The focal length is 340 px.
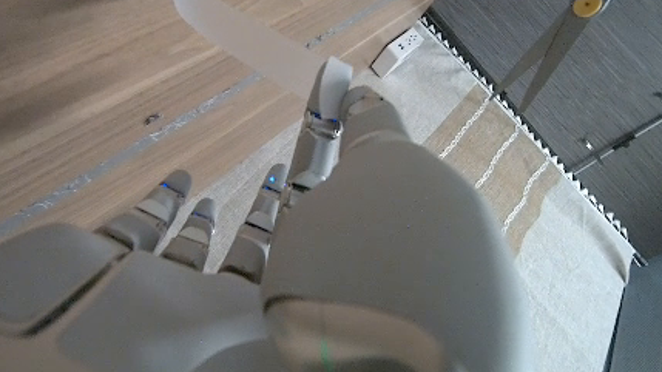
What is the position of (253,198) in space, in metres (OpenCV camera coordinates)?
(-0.147, 0.021, 0.622)

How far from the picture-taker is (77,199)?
279 mm

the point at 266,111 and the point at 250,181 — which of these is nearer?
the point at 266,111

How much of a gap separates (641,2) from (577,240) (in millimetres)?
1320

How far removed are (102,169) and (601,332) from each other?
3.581 ft

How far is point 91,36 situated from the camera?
172 millimetres

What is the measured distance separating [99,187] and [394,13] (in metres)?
0.605

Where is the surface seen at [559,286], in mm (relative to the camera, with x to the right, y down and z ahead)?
(535, 223, 904)

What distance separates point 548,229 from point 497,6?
138.1 centimetres

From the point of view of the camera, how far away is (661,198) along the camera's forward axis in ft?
6.535

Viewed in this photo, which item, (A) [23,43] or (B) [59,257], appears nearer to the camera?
(B) [59,257]

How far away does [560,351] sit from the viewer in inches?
32.36

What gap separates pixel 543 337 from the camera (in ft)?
2.681

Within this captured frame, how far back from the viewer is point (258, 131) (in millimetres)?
577

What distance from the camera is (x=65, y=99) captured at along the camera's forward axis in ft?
0.616

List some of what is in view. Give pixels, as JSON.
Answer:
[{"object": "clear tape strip", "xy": [246, 34]}]

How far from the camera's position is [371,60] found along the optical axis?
0.906 metres

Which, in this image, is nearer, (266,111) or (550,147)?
(266,111)
